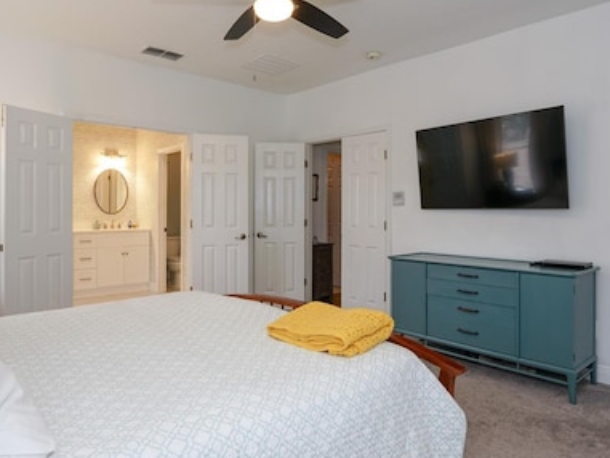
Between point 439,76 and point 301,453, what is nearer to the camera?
point 301,453

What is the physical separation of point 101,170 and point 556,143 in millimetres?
5939

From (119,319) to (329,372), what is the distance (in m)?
1.22

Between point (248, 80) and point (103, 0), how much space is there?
6.70 ft

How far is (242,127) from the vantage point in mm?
5273

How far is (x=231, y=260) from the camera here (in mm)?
4983

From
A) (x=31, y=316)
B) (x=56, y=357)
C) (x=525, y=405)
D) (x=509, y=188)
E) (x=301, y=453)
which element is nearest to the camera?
(x=301, y=453)

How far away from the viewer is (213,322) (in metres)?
2.22

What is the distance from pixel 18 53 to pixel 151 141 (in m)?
2.88

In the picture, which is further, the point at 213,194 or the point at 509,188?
the point at 213,194

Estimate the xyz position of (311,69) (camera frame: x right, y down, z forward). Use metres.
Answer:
(0.07, -1.63, 4.56)

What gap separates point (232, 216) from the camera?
500cm

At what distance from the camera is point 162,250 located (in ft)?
22.0

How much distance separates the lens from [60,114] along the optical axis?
4.02 metres

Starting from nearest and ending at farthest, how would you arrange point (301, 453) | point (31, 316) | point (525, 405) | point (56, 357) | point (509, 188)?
1. point (301, 453)
2. point (56, 357)
3. point (31, 316)
4. point (525, 405)
5. point (509, 188)

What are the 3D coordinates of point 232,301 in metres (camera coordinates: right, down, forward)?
(-0.42, 0.42, 2.67)

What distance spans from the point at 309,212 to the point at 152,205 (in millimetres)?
2674

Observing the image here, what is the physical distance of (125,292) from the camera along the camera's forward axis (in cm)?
658

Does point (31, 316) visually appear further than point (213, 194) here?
No

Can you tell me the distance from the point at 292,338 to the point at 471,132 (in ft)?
8.66

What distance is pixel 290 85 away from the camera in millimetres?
5160

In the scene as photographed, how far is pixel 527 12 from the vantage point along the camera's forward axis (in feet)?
10.5

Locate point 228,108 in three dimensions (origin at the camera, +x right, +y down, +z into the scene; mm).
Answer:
(-868, -1376, 5115)
